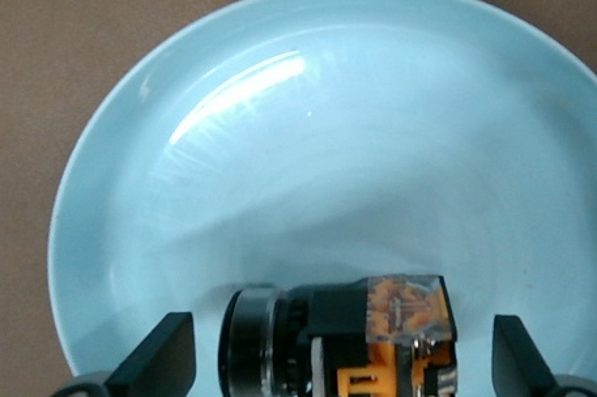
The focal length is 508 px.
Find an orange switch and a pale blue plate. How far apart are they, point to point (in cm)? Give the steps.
Orange switch: at (340, 352), depth ≈ 13.7 cm
Pale blue plate: at (345, 119), depth ≈ 14.9 cm
Gap across the image ≈ 6.4 cm
Depth gap = 14.9 - 13.7 = 1.2 cm
Distance = sqrt(gap across the image^2 + depth gap^2) = sqrt(6.4^2 + 1.2^2) = 6.5 cm
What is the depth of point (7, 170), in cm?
16.1
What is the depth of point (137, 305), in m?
0.163
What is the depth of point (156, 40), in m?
0.151
